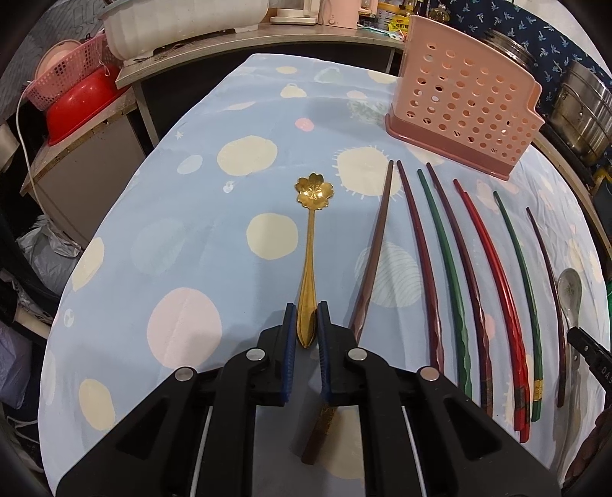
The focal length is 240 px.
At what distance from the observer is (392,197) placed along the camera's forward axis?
17.7 centimetres

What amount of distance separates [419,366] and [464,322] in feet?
0.150

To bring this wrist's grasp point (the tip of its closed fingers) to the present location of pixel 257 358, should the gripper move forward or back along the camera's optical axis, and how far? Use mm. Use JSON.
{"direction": "back", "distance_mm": 58}

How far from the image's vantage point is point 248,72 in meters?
0.282

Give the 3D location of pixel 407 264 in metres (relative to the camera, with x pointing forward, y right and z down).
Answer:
(0.148, 0.068, 0.011)

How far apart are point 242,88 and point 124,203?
0.693 ft

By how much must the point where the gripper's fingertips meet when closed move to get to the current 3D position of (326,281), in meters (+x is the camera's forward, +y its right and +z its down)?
(0.007, 0.012, -0.015)

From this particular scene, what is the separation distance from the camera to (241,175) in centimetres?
17.4

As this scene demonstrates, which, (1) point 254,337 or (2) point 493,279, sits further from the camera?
(2) point 493,279

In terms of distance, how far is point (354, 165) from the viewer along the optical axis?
19.2 centimetres

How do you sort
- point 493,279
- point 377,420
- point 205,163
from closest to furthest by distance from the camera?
1. point 377,420
2. point 493,279
3. point 205,163

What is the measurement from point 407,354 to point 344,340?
0.189 ft

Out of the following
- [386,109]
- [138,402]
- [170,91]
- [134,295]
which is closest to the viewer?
[138,402]

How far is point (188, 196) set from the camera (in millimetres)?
160

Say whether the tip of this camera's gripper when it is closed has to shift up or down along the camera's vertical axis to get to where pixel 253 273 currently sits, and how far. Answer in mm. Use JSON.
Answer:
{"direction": "up", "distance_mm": 20}

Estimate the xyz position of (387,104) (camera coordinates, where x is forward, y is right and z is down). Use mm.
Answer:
(268, 112, -198)

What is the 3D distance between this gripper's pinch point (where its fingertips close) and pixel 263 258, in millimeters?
40

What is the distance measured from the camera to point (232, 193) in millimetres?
165

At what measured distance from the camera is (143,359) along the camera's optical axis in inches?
3.90

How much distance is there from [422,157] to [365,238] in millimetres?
131

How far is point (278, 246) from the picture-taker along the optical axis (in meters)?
0.147

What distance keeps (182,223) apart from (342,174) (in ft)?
0.424

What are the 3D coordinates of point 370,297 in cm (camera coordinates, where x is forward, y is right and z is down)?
(13.4, 3.8, 2.9)

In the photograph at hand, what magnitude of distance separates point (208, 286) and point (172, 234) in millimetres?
48

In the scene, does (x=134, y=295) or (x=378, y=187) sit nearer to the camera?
(x=134, y=295)

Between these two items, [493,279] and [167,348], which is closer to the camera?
[167,348]

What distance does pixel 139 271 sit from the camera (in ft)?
0.414
